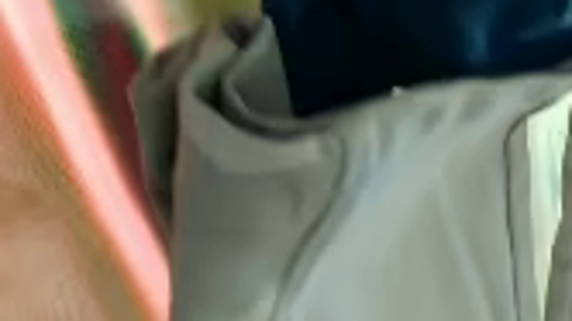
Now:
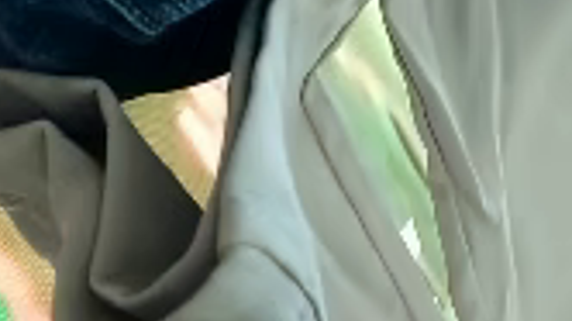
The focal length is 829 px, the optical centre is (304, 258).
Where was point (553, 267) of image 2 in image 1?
out of view
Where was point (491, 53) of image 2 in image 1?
out of view
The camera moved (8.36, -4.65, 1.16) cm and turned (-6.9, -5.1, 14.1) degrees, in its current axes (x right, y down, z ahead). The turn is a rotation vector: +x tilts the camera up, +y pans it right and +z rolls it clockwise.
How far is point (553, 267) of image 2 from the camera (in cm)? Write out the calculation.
Match in image 1: out of view, so can't triangulate
Estimated depth ≈ 42.9 cm
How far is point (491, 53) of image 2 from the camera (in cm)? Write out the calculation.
Match in image 1: out of view, so can't triangulate
Estimated depth ≈ 34.5 cm
